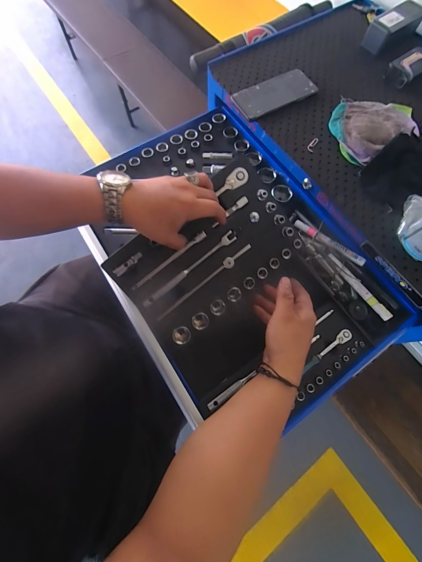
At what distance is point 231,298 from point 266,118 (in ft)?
1.145

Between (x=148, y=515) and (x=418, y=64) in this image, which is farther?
(x=418, y=64)

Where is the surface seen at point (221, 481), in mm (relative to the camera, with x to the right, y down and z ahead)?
(12, 215, 292)

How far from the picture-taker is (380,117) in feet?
1.488

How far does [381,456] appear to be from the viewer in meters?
1.129

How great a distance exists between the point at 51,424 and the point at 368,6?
1.037 metres

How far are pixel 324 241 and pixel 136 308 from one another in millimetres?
357

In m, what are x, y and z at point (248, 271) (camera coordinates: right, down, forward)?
(0.063, -0.018, 0.431)

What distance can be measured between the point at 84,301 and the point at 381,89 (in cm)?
72.6

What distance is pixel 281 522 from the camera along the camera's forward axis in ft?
3.475

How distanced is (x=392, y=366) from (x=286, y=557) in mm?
965

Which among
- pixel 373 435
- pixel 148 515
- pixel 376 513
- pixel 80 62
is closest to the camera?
pixel 148 515

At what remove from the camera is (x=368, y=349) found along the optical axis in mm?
423

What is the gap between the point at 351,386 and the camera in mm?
1362

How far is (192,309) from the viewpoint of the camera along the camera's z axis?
0.434 metres

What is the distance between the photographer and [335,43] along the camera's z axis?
21.38 inches

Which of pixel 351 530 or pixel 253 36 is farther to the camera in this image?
pixel 351 530

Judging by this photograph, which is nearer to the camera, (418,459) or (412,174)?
(412,174)

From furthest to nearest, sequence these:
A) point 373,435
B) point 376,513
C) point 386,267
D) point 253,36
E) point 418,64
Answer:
point 373,435 > point 376,513 > point 253,36 > point 418,64 > point 386,267

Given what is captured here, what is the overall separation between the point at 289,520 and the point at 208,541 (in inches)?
42.53

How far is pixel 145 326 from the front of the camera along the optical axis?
1.388ft

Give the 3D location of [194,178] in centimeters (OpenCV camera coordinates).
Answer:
(-2.4, -14.7, 35.8)

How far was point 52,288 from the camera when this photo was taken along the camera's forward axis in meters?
0.498
